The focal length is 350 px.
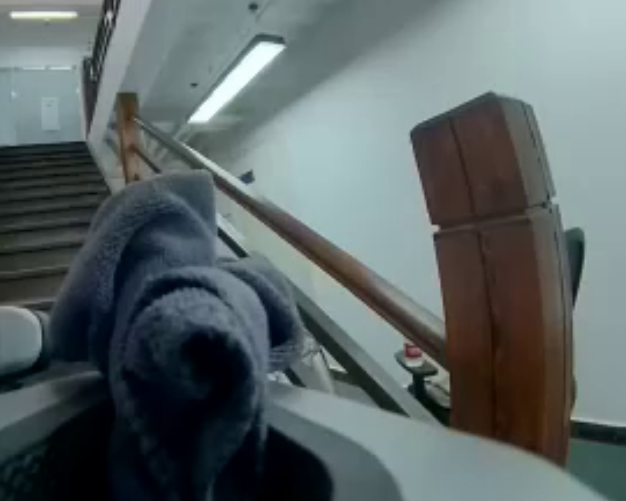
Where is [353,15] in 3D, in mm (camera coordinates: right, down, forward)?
(354, -1483, 2063)

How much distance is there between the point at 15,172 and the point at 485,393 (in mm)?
3536

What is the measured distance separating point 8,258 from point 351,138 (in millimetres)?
2270

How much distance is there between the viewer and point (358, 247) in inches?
98.15

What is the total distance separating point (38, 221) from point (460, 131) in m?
2.377

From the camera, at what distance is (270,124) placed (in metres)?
2.934

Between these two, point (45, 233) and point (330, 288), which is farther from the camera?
point (330, 288)

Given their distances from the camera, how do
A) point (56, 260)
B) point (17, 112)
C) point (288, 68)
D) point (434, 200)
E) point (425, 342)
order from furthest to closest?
1. point (17, 112)
2. point (288, 68)
3. point (56, 260)
4. point (425, 342)
5. point (434, 200)

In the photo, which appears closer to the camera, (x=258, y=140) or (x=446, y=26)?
(x=446, y=26)

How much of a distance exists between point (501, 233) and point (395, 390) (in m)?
0.429

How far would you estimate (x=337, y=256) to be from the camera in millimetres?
804

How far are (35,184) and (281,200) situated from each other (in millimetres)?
2147

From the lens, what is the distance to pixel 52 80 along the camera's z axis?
4.501 m

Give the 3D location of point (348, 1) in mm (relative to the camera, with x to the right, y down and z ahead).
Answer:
(339, -1586, 2046)

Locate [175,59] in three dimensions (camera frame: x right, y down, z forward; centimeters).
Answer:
(-91.3, -138.4, 214.5)

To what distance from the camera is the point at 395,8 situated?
1.852 m

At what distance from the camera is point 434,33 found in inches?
68.66

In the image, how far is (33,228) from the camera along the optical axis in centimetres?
171.9

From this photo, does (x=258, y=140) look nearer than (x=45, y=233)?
No

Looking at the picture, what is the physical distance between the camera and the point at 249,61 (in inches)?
76.23

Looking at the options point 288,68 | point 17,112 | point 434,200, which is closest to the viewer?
point 434,200

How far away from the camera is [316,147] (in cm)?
260.5

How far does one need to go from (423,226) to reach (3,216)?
2690 mm
